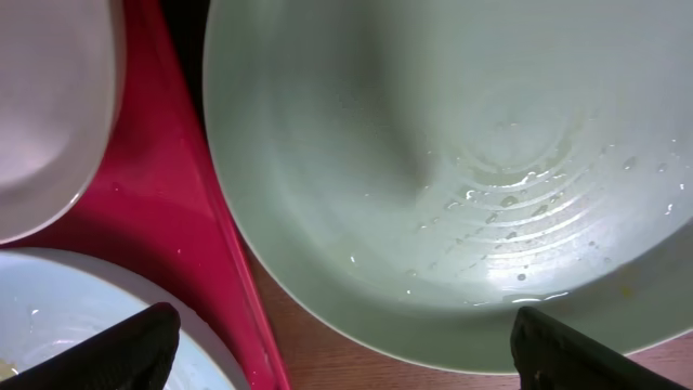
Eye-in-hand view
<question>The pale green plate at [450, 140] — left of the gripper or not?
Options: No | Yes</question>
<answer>No</answer>
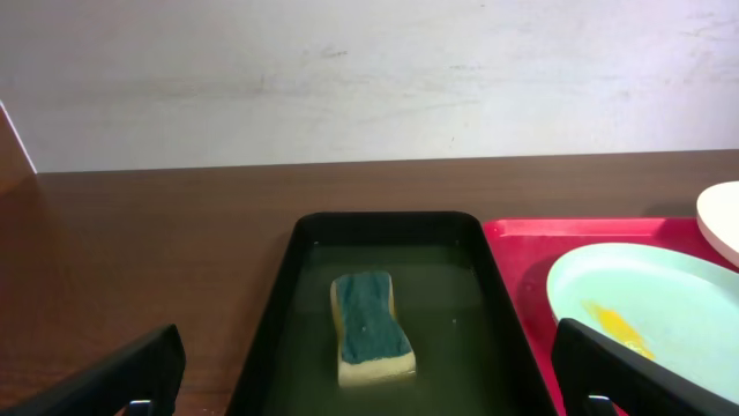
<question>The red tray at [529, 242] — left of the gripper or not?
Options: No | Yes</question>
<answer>No</answer>
